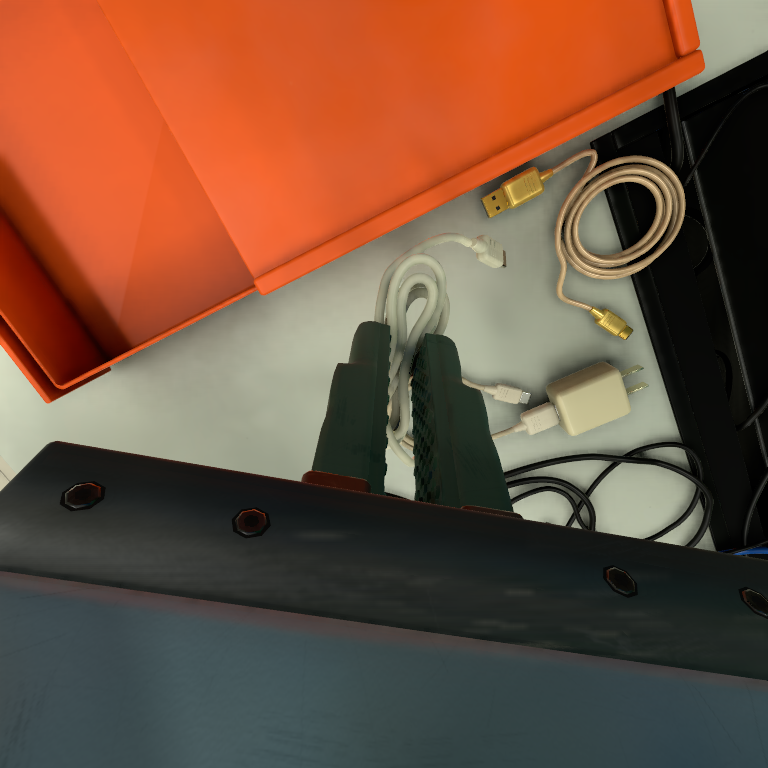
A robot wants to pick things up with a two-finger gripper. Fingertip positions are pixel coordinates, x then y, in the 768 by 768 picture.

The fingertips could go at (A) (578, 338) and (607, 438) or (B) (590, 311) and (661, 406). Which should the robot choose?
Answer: A

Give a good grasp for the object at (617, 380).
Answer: [[537, 371], [562, 442]]

